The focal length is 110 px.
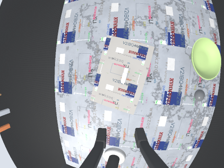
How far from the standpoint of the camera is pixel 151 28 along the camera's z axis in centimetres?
29.5

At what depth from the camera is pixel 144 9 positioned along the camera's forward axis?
0.952 feet

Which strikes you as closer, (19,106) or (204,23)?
(204,23)

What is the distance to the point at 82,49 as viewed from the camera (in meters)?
0.350

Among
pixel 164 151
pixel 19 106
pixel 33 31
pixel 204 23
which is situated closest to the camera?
pixel 204 23

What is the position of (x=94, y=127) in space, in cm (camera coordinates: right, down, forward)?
(-6.4, 16.1, 37.7)

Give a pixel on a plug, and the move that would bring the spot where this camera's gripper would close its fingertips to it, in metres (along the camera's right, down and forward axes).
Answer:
(124, 75), offset (0.027, -0.081, 0.190)

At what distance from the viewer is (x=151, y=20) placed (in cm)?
29.0

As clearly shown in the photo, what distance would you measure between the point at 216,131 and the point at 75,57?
1.734 meters

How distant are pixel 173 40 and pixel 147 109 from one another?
0.239 metres

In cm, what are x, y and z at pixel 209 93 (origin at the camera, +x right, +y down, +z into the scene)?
(35.3, 3.5, 27.3)

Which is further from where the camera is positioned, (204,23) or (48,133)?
(48,133)

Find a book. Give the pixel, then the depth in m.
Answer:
[113,70], 0.326 m

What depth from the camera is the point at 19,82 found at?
137.3 cm

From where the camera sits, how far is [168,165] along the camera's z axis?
0.335 meters

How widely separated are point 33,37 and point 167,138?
1.879m

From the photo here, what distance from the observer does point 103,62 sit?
1.084 ft

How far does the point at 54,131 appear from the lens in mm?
1300

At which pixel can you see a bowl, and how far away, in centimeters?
(206, 58), 26.1 centimeters

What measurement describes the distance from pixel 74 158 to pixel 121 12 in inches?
26.39

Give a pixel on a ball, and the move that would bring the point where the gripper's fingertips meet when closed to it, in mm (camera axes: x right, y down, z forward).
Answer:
[199, 95], offset (260, -22, 136)
